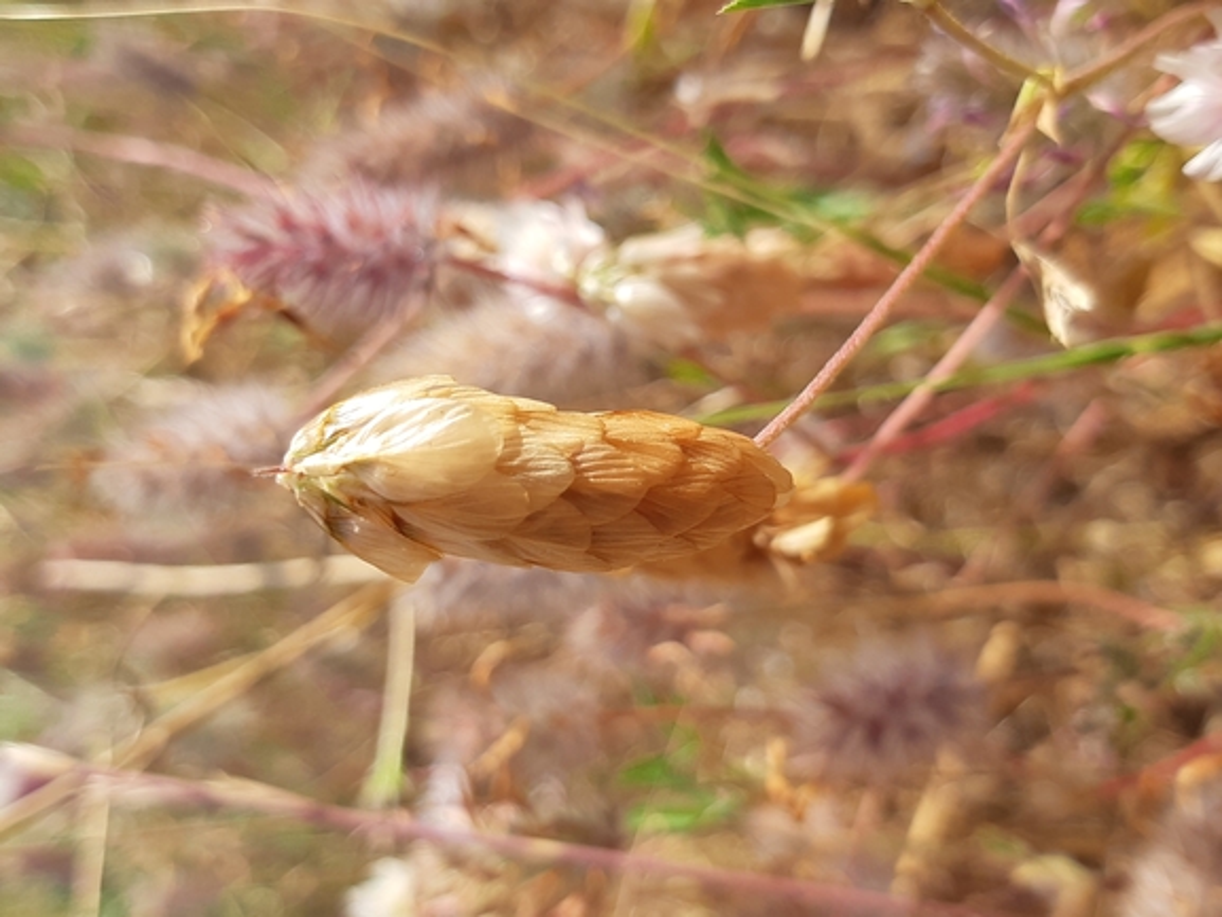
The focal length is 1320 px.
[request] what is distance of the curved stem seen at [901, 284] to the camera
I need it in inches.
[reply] 2.7 in
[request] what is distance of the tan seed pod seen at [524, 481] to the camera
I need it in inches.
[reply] 2.4 in
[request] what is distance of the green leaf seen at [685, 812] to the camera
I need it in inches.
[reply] 4.3 in
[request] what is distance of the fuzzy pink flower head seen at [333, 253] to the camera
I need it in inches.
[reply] 3.7 in
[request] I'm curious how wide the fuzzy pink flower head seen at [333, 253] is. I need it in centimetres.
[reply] 1.1 cm
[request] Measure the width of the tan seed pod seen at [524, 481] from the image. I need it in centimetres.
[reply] 0.8 cm
